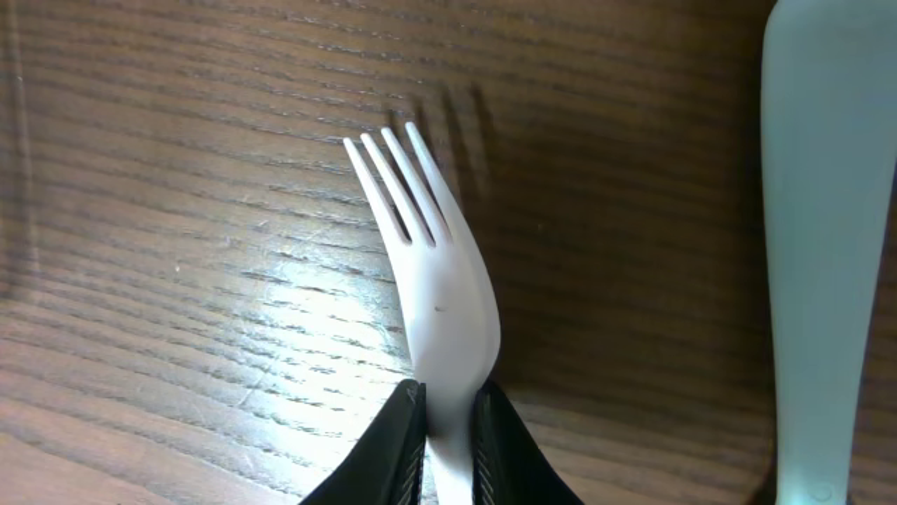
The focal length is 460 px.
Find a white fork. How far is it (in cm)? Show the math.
Location: (450, 310)
Edges: (404, 321), (494, 297)
Apparent size = √((494 − 404)² + (321 − 297)²) = 93 px
Real size ≈ 2.0 cm
Depth = focal length × real size / apparent size = 460 × 2.0 / 93 = 9.9 cm
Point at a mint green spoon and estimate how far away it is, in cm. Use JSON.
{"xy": [830, 51], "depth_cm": 7.7}
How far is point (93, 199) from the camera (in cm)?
10.5
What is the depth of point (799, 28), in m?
0.08
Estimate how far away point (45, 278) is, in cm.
11.2
